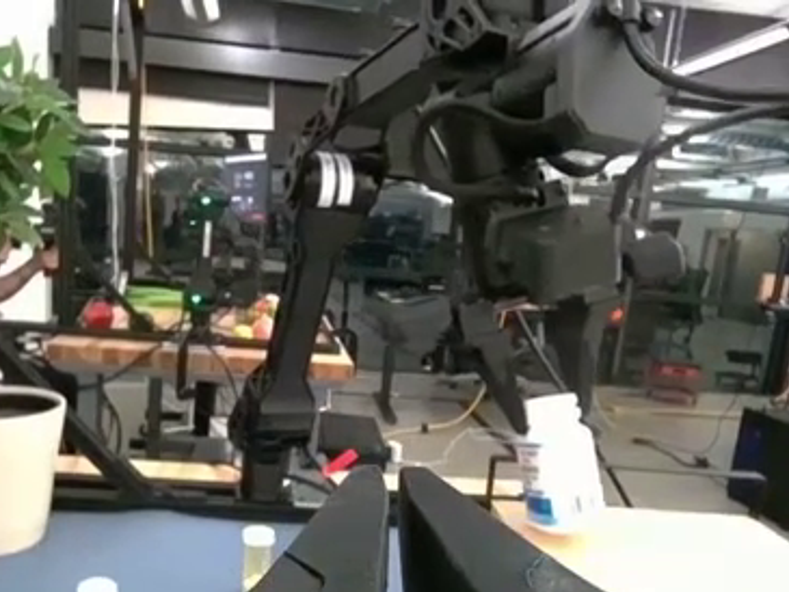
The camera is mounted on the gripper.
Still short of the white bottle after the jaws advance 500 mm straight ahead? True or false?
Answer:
false
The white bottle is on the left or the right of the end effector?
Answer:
right
